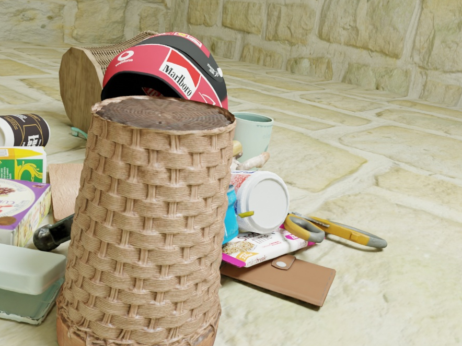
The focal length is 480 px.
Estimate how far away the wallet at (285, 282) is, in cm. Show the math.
Edge pixels: (223, 263), (325, 298)
Real span: about 12.8 cm
Span in the image = sqrt((325 - 223)^2 + (298 - 263)^2) = 108 px
Depth = focal length * real span / span in the image = 480 * 12.8 / 108 = 56.9 cm
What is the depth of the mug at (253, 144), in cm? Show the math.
Edge pixels: (251, 112), (251, 169)
Real span: about 11.3 cm
Span in the image = 169 - 112 = 57 px
Depth = focal length * real span / span in the image = 480 * 11.3 / 57 = 95.2 cm
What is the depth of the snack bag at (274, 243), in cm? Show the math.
Edge pixels: (222, 260), (314, 243)
Real span: about 12.0 cm
Span in the image = sqrt((314 - 222)^2 + (260 - 243)^2) = 94 px
Depth = focal length * real span / span in the image = 480 * 12.0 / 94 = 61.3 cm
